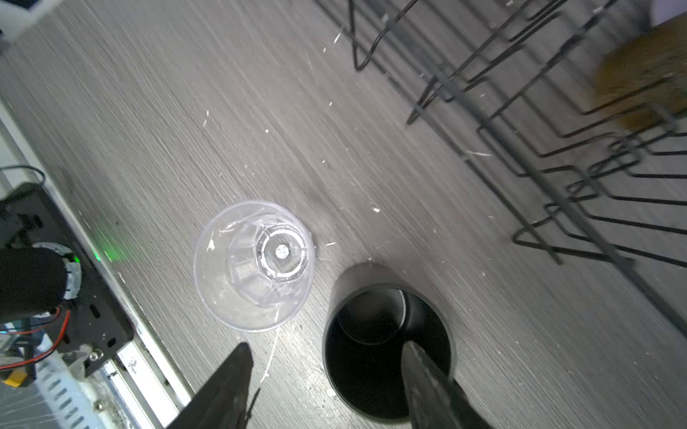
Q1. need to line up on the dish rack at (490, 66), how much each way
(in mm)
A1. 150 mm to the right and 106 mm up, roughly.

Q2. What is the projected distance from the fingertips to the black mug along the approach direction? (in mm)
A2. 109 mm forward.

Q3. is the black mug left of the jaws
Return a boolean.
A3. false

